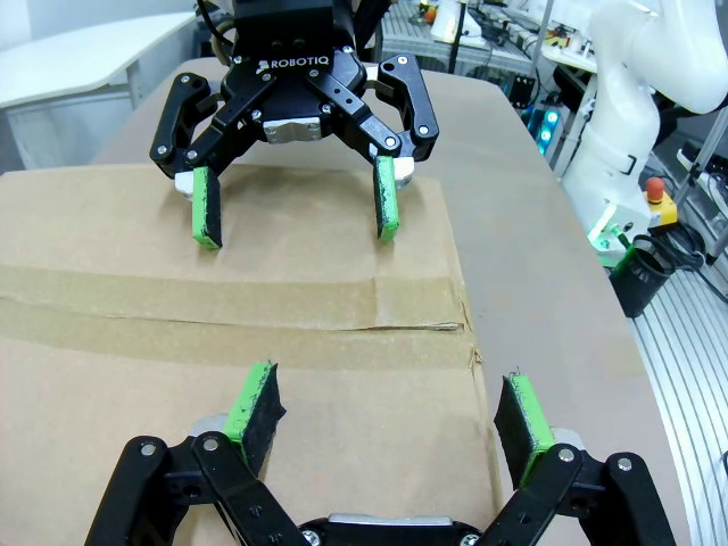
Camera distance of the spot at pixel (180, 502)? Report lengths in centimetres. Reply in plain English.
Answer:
The distance between the lens and the spot at pixel (180, 502) is 8.7 centimetres.
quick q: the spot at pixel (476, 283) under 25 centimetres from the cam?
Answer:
no
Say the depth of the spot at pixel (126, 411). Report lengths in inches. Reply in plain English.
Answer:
The spot at pixel (126, 411) has a depth from the camera of 5.5 inches.
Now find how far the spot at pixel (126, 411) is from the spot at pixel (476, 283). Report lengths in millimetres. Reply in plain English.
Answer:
The spot at pixel (476, 283) and the spot at pixel (126, 411) sit about 288 millimetres from each other.
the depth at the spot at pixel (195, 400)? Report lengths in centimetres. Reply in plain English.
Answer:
In camera coordinates, the spot at pixel (195, 400) has a depth of 14.9 centimetres.
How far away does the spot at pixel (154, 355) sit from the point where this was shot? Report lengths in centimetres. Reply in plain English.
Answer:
The distance between the lens and the spot at pixel (154, 355) is 15.8 centimetres.
